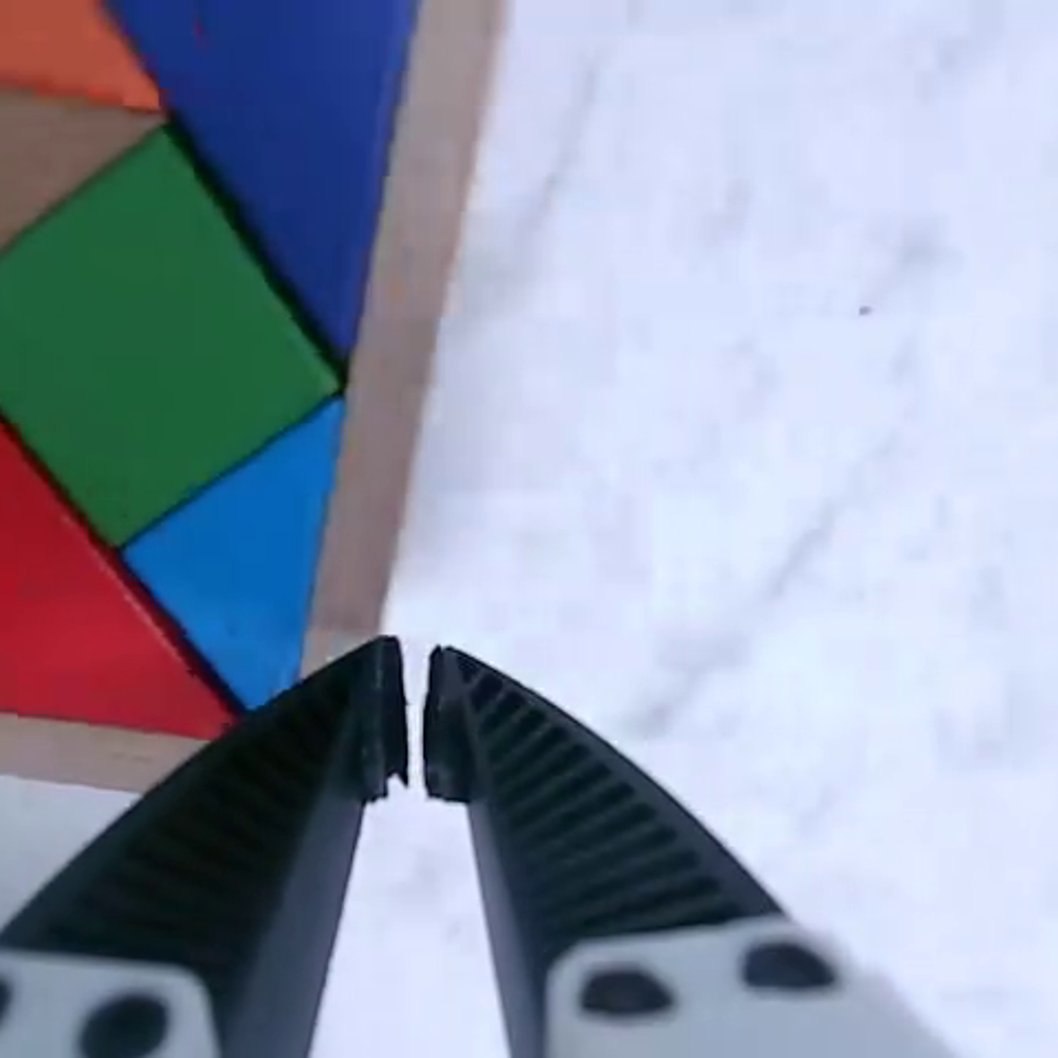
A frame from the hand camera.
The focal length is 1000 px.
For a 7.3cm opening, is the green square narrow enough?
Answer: Yep.
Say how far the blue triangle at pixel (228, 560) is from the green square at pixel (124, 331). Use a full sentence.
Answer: distance from the blue triangle at pixel (228, 560) to the green square at pixel (124, 331) is roughly 3.2cm
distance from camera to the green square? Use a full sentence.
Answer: Measured from the camera, the green square is 12.3cm away.
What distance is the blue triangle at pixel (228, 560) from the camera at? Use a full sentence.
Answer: The blue triangle at pixel (228, 560) has a depth from the camera of 13.2cm.
